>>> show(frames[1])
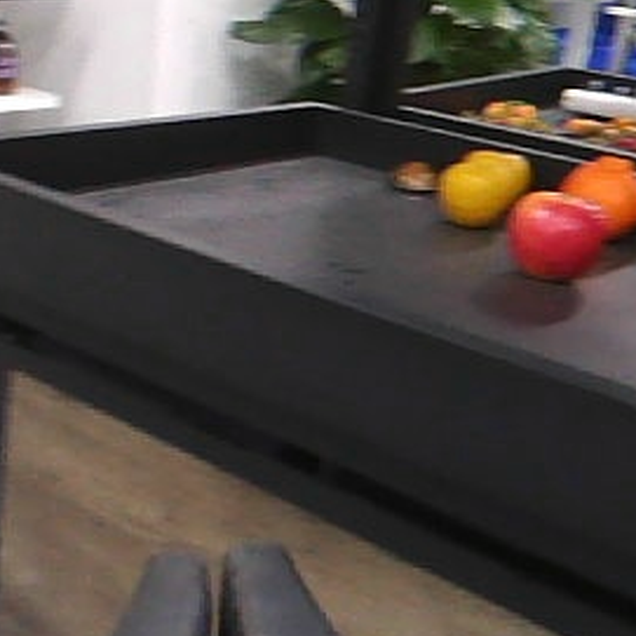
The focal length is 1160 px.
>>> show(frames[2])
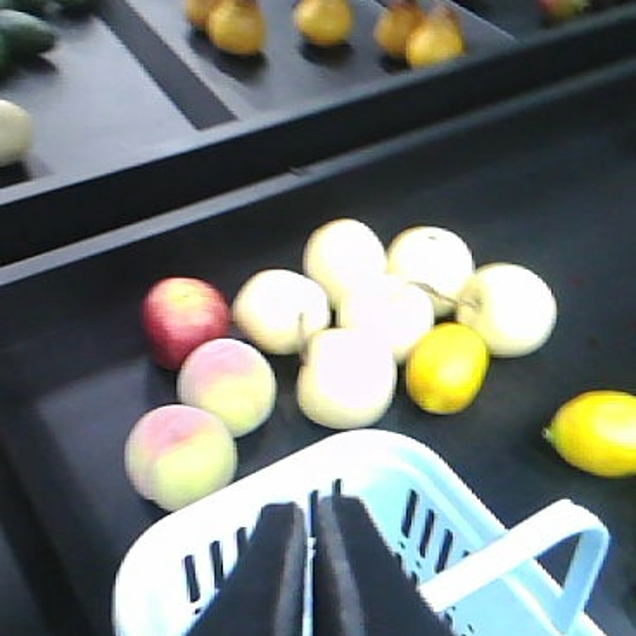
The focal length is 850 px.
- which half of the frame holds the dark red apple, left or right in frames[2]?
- left
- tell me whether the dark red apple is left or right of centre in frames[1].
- right
